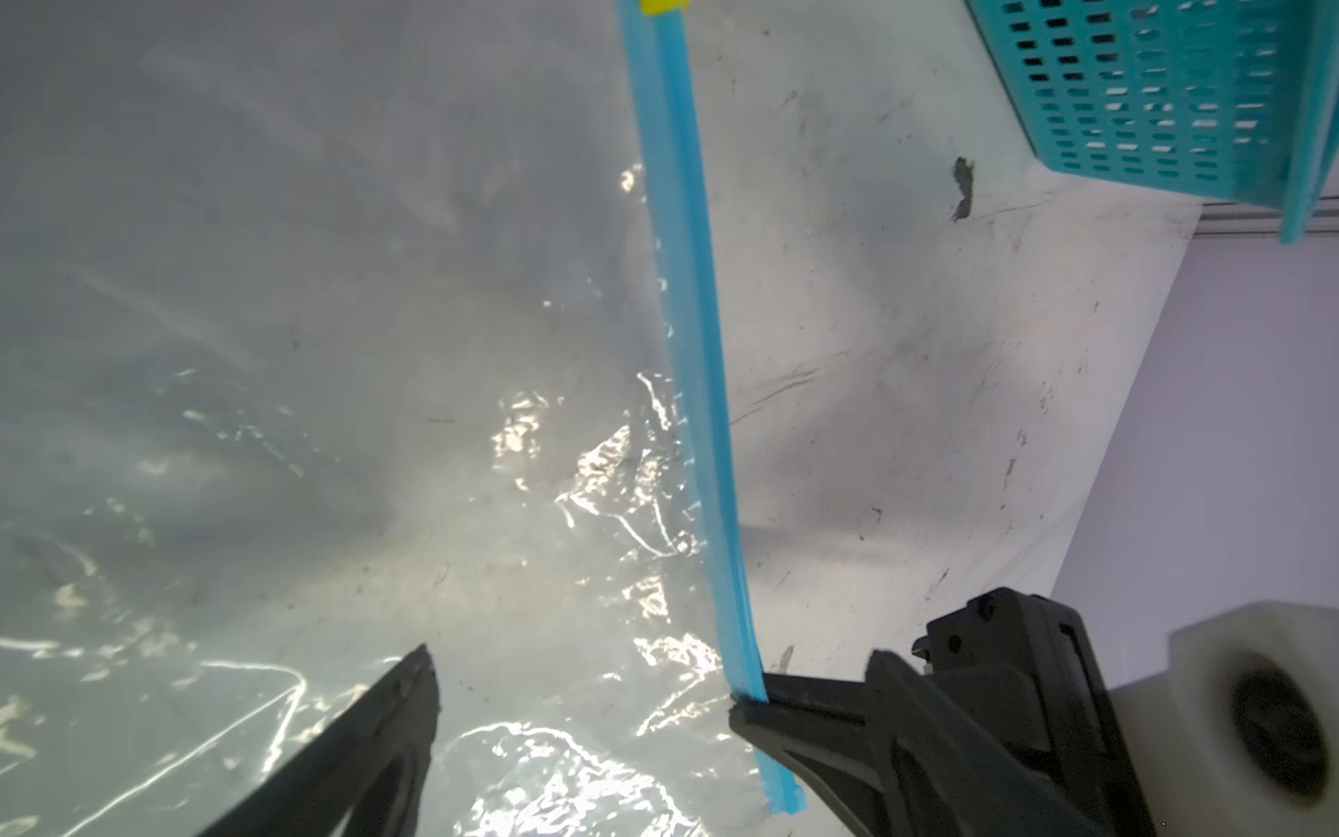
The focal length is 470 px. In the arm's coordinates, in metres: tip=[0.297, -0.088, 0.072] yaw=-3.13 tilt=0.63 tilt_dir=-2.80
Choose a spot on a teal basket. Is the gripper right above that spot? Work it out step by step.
Teal basket: pixel (1183, 97)
Spot straight below the gripper: (537, 546)
Error right in the picture: about 0.247 m
Error up in the picture: about 0.135 m
Picture right, in the arm's axes = (cos(yaw), sin(yaw)) = (cos(-3.13), sin(-3.13)) = (-1.000, -0.012)
Picture up, in the arm's axes = (-sin(yaw), cos(yaw)) = (0.012, -1.000)
Move = error right * picture right + error up * picture up = 0.247 * (-1.000, -0.012) + 0.135 * (0.012, -1.000) = (-0.245, -0.138) m
New position = tip + move = (0.297, -0.088) + (-0.245, -0.138) = (0.052, -0.226) m
Distance to move = sqrt((-0.245)^2 + (-0.138)^2) = 0.281 m
Lined up (within 0.02 m)? 0.281 >= 0.02, so no
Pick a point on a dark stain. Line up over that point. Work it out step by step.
Dark stain: pixel (964, 172)
Spot straight below the gripper: (537, 546)
Error right in the picture: about 0.229 m
Error up in the picture: about 0.118 m
Picture right, in the arm's axes = (cos(yaw), sin(yaw)) = (cos(-3.13), sin(-3.13)) = (-1.000, -0.012)
Picture up, in the arm's axes = (-sin(yaw), cos(yaw)) = (0.012, -1.000)
Move = error right * picture right + error up * picture up = 0.229 * (-1.000, -0.012) + 0.118 * (0.012, -1.000) = (-0.228, -0.121) m
New position = tip + move = (0.297, -0.088) + (-0.228, -0.121) = (0.069, -0.209) m
Distance to move = sqrt((-0.228)^2 + (-0.121)^2) = 0.258 m
Lined up before the move (within 0.02 m)? 0.258 >= 0.02, so no
